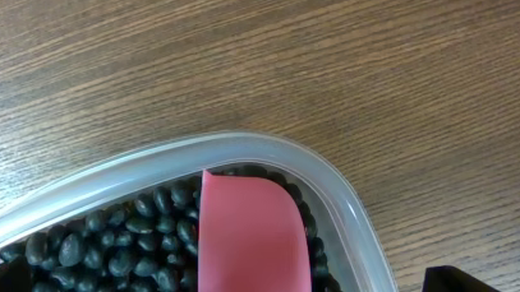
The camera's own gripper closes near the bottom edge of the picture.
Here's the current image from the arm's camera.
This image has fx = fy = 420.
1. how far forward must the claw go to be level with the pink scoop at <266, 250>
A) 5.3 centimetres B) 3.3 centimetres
B)
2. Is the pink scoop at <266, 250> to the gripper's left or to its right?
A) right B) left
A)
